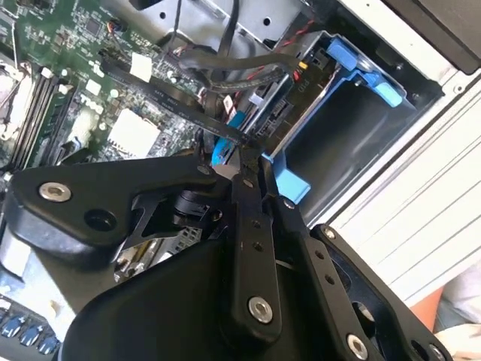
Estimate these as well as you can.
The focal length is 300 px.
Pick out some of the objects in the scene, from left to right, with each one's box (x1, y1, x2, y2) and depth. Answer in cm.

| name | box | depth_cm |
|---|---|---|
| green circuit board | [0, 0, 200, 162] | 29.0 |
| black cable | [161, 0, 182, 62] | 28.6 |
| black cable | [179, 50, 300, 74] | 12.8 |
| blue connector | [211, 111, 246, 166] | 22.2 |

